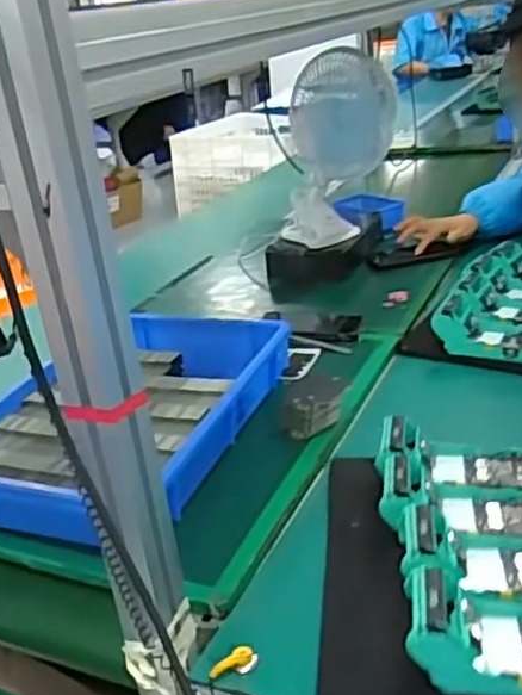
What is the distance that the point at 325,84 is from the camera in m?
1.307

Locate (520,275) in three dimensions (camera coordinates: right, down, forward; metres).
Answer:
(0.426, -0.116, 1.255)

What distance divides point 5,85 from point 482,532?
54.6 centimetres

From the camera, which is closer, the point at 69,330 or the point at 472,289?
the point at 69,330

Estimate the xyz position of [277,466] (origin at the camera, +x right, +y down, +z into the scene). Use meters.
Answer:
(0.019, 0.140, 0.868)

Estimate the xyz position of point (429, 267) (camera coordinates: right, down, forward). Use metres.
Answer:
(0.309, -0.145, 1.397)

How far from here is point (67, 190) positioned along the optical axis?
1.388ft

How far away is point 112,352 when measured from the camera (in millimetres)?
472

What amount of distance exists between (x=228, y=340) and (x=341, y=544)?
42.4cm

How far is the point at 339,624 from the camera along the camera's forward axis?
2.081 ft

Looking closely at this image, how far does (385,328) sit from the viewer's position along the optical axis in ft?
3.839

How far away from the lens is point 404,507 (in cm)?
67.4

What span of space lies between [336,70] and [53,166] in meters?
0.994

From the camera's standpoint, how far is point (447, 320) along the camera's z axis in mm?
1055

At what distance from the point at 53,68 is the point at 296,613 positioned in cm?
48.1

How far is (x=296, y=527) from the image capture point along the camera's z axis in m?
0.770

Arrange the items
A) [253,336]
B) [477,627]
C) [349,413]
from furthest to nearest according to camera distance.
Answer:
[253,336] → [349,413] → [477,627]

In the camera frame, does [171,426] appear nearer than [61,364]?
No

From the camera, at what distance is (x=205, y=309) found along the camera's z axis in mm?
1432

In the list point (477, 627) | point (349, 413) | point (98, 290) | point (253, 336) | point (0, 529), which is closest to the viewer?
point (98, 290)

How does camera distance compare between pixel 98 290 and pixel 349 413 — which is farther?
pixel 349 413

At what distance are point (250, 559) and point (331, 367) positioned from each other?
0.393 metres

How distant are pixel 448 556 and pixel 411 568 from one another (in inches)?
1.41
